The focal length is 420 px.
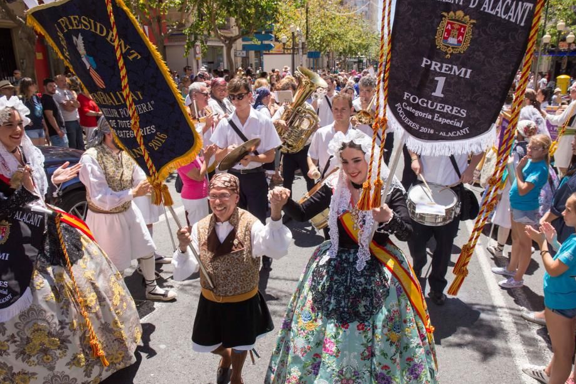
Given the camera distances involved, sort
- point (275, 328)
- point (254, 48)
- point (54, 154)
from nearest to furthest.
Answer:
point (275, 328), point (54, 154), point (254, 48)

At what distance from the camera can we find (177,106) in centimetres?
267

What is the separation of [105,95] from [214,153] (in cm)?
248

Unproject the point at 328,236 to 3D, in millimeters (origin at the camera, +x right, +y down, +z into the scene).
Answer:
(308, 336, 3220)

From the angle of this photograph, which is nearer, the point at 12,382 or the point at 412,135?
the point at 412,135

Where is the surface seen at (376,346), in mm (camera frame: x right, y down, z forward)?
(509, 882, 2427)

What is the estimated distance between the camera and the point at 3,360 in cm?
284

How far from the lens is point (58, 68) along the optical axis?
19285 millimetres

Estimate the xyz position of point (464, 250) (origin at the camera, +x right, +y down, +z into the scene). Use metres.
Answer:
(0.98, 0.32, 2.34)

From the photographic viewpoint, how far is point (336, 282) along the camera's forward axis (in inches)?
100

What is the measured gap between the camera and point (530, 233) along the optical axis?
2901 mm

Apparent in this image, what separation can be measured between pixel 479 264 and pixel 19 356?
492cm

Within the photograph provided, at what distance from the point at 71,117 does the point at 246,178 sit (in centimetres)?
721

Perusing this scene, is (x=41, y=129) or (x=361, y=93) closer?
(x=361, y=93)

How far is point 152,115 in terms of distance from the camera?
105 inches

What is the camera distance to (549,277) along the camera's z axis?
304 cm

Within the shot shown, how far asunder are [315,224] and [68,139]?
29.2 ft

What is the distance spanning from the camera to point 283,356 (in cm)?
275

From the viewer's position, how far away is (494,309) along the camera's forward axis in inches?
172

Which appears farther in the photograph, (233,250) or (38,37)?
(38,37)

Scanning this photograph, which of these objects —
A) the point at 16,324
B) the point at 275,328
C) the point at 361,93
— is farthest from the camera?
the point at 361,93

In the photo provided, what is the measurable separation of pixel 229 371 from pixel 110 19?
2690 mm

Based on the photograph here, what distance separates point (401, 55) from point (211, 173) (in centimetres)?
377
